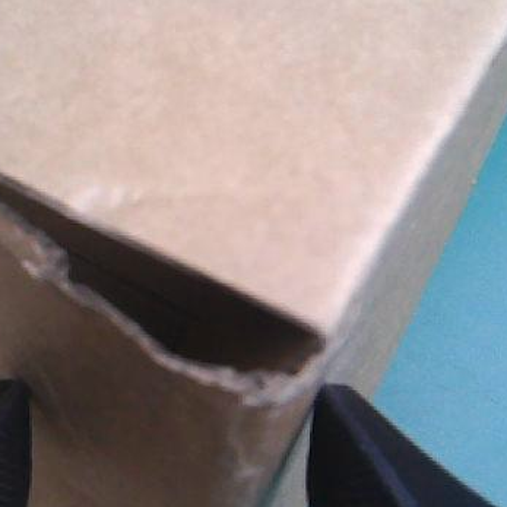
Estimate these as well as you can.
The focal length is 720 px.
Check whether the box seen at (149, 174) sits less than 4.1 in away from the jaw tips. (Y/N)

Y

